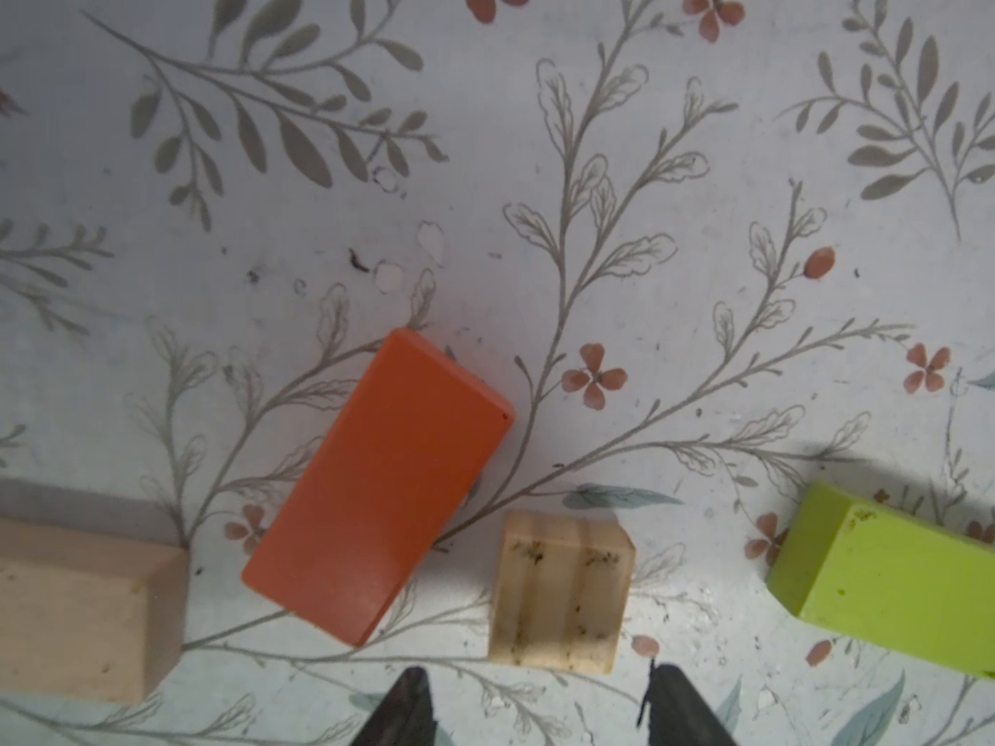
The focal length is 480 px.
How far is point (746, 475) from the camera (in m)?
0.121
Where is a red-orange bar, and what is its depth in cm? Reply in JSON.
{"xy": [378, 487], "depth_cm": 9.9}
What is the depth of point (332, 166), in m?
0.100
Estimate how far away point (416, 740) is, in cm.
8.7
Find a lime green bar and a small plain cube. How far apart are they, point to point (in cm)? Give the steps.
Lime green bar: pixel (907, 583), depth ~ 11.3 cm
Small plain cube: pixel (559, 590), depth ~ 10.7 cm
Gap in the image plane ~ 8.2 cm
Depth gap = 11.3 - 10.7 = 0.6 cm
Distance = sqrt(gap in the image plane**2 + depth gap**2) = sqrt(8.2**2 + 0.6**2) = 8.2 cm
